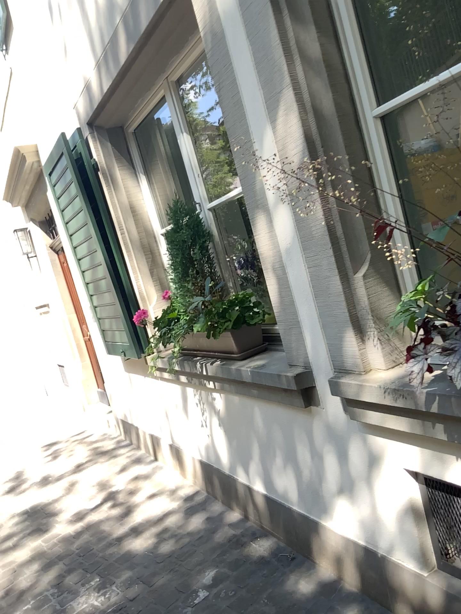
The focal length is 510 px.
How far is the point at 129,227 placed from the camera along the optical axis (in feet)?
10.7

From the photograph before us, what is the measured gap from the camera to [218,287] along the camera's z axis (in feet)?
8.81

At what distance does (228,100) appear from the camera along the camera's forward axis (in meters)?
1.85

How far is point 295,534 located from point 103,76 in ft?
8.20

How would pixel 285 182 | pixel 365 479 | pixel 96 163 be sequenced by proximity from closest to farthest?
pixel 285 182 < pixel 365 479 < pixel 96 163

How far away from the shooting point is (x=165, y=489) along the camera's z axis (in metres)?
3.36

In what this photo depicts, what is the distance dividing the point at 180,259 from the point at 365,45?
4.40ft

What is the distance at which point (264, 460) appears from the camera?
2383 millimetres

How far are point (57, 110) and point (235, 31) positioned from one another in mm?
2372

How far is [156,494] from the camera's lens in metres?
3.32

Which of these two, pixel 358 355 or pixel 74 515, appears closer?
pixel 358 355

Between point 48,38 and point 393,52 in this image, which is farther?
point 48,38

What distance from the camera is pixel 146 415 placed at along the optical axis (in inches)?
153

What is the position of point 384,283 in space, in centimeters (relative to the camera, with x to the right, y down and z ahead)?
(48, -7, 160)

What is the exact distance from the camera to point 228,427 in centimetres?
262

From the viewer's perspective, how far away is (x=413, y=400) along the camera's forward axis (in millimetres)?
1395

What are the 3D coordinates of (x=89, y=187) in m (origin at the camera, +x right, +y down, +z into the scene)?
(-0.93, -0.77, 3.35)

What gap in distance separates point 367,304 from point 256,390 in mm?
858

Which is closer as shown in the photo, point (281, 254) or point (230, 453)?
point (281, 254)

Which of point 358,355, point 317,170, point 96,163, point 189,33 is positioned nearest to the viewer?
point 317,170

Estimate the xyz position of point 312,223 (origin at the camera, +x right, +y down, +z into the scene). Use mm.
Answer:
(257, -262, 1632)

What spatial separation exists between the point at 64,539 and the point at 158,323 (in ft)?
4.96

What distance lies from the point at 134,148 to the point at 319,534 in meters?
2.45
